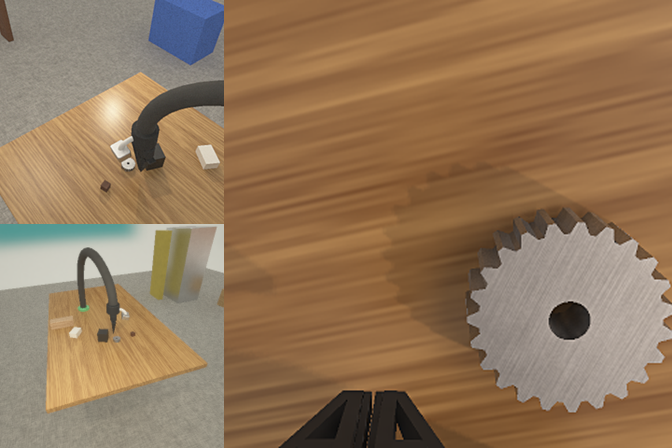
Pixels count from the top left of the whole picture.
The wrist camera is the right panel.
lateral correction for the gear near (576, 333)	right 4.6 centimetres
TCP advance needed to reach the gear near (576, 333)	0.9 centimetres
